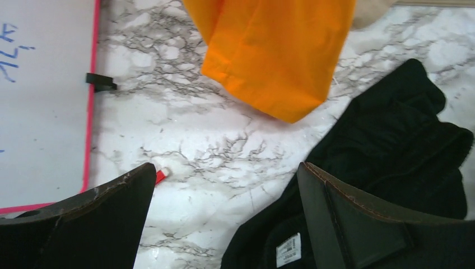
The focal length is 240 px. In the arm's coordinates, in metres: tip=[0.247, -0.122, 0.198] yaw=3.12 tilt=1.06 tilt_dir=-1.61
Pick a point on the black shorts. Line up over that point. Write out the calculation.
Black shorts: at (391, 151)
Where the gripper would land: (228, 177)
Gap right in the picture ≈ 0.193 m
Gap up in the picture ≈ 0.027 m
Picture right, in the arm's axes = (cos(yaw), sin(yaw)) = (cos(3.12), sin(3.12)) = (-1.000, 0.022)
Picture up, in the arm's axes = (-sin(yaw), cos(yaw)) = (-0.022, -1.000)
Move = gap right × picture right + gap up × picture up = 0.193 × (-1.000, 0.022) + 0.027 × (-0.022, -1.000) = (-0.194, -0.023) m
Goal = tip + move = (0.247, -0.122) + (-0.194, -0.023) = (0.053, -0.145) m
Distance to move = √((-0.194)² + (-0.023)²) = 0.195 m
Lined up before moving (within 0.02 m)? 0.195 ≥ 0.02, so no
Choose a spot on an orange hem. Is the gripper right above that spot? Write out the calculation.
Orange hem: at (274, 56)
Where the gripper would land: (228, 177)
Gap right in the picture ≈ 0.043 m
Gap up in the picture ≈ 0.108 m
Picture right, in the arm's axes = (cos(yaw), sin(yaw)) = (cos(3.12), sin(3.12)) = (-1.000, 0.022)
Picture up, in the arm's axes = (-sin(yaw), cos(yaw)) = (-0.022, -1.000)
Move = gap right × picture right + gap up × picture up = 0.043 × (-1.000, 0.022) + 0.108 × (-0.022, -1.000) = (-0.045, -0.107) m
Goal = tip + move = (0.247, -0.122) + (-0.045, -0.107) = (0.202, -0.229) m
Distance to move = √((-0.045)² + (-0.107)²) = 0.116 m
Lined up (within 0.02 m)? 0.116 ≥ 0.02, so no
